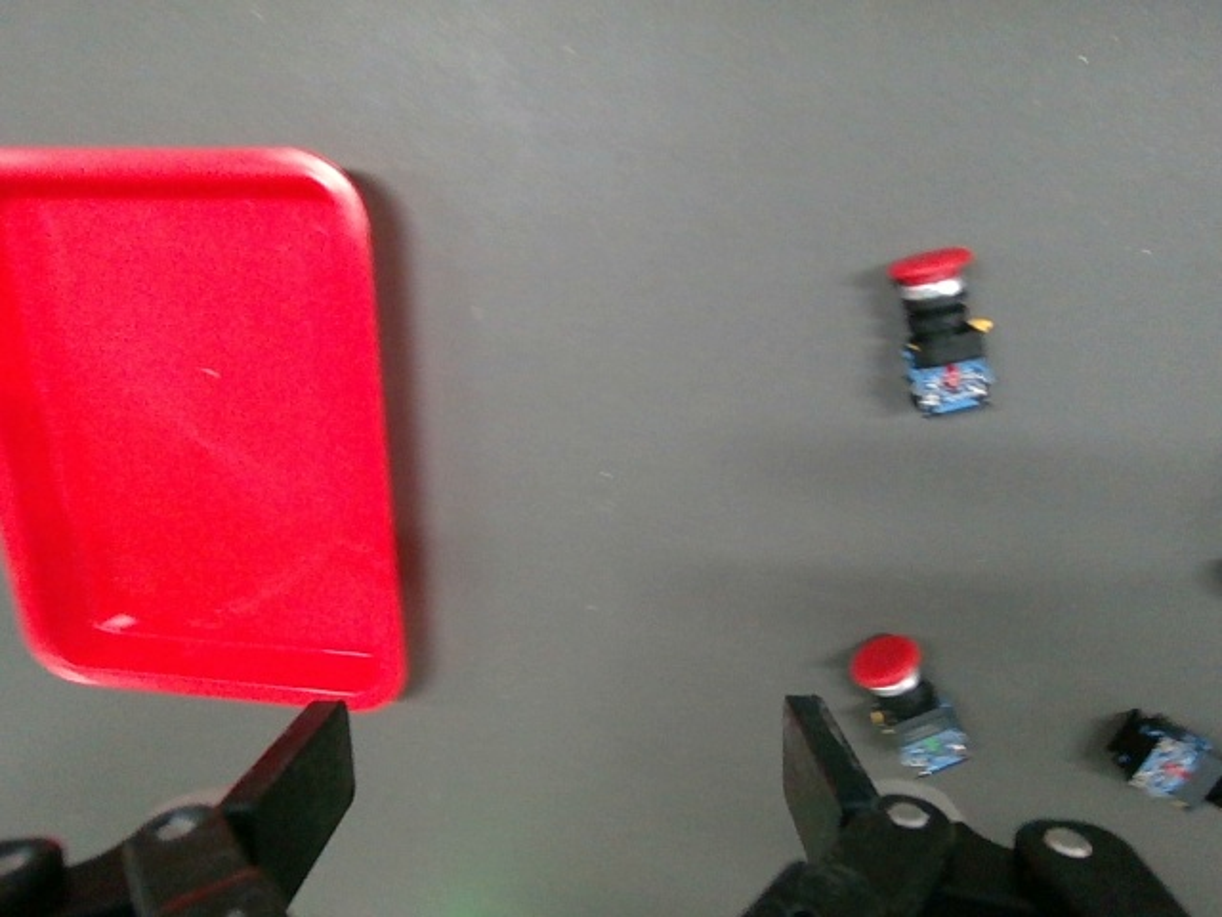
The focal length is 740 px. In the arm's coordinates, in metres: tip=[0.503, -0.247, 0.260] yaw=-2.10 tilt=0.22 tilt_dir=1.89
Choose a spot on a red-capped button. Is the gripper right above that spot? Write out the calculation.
Red-capped button: pixel (888, 658)
Going straight down, the gripper lands at: (666, 457)
Offset right in the image ≈ 0.127 m
Offset up in the image ≈ -0.112 m
Image right, in the arm's axes = (cos(yaw), sin(yaw)) = (cos(-2.10), sin(-2.10)) = (-0.505, -0.863)
Image up, in the arm's axes = (-sin(yaw), cos(yaw)) = (0.863, -0.505)
Move = offset right × image right + offset up × image up = 0.127 × (-0.505, -0.863) + (-0.112) × (0.863, -0.505) = (-0.161, -0.053) m
Goal = tip + move = (0.503, -0.247) + (-0.161, -0.053) = (0.342, -0.300) m
Length of the move = √((-0.161)² + (-0.053)²) = 0.169 m
Lined up (within 0.02 m)? 0.169 ≥ 0.02, so no
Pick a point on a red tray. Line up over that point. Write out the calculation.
Red tray: pixel (197, 478)
Going straight down, the gripper lands at: (666, 457)
Offset right in the image ≈ -0.299 m
Offset up in the image ≈ -0.017 m
Image right, in the arm's axes = (cos(yaw), sin(yaw)) = (cos(-2.10), sin(-2.10)) = (-0.505, -0.863)
Image up, in the arm's axes = (-sin(yaw), cos(yaw)) = (0.863, -0.505)
Move = offset right × image right + offset up × image up = -0.299 × (-0.505, -0.863) + (-0.017) × (0.863, -0.505) = (0.136, 0.267) m
Goal = tip + move = (0.503, -0.247) + (0.136, 0.267) = (0.639, 0.020) m
Length of the move = √(0.136² + 0.267²) = 0.300 m
Lined up already (within 0.02 m)? 0.300 ≥ 0.02, so no
